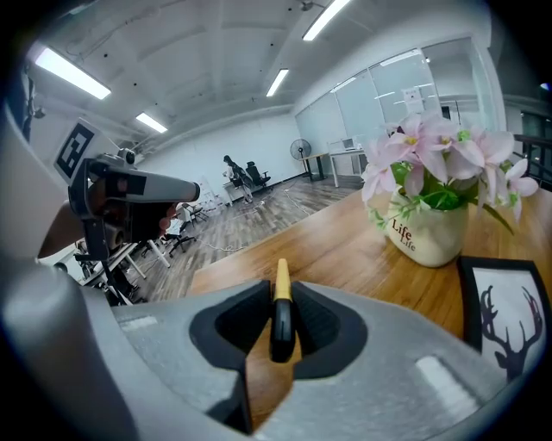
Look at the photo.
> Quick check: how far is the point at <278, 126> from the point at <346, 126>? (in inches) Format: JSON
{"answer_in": 103.9}
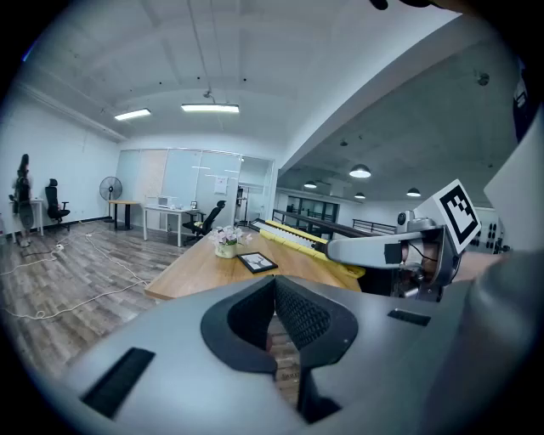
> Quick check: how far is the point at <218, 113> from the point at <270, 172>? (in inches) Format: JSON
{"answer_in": 87.8}
